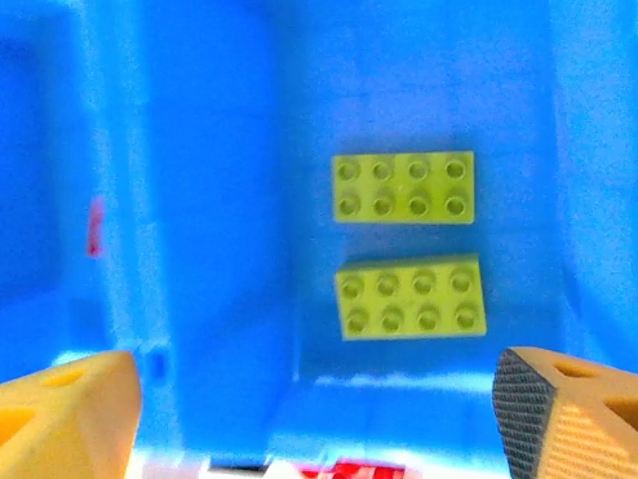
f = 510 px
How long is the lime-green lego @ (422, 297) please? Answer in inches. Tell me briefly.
Estimated 2.5 inches.
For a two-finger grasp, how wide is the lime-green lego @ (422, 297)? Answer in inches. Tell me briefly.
About 1.3 inches across.
